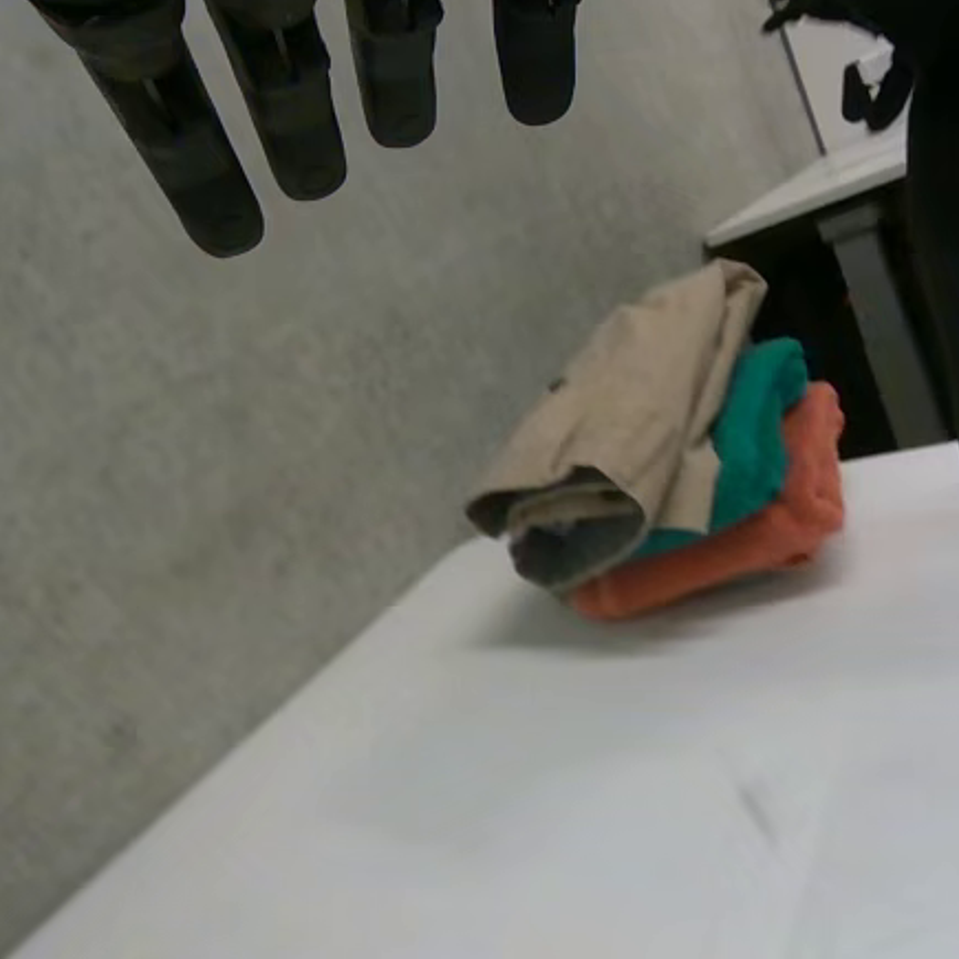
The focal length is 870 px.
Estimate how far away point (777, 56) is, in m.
2.470
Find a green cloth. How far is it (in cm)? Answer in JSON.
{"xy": [768, 384], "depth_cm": 58.6}
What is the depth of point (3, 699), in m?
0.618
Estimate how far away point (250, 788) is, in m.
0.667
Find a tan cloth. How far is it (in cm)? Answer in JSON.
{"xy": [611, 461], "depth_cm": 52.6}
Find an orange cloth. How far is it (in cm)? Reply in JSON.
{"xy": [788, 530], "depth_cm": 56.4}
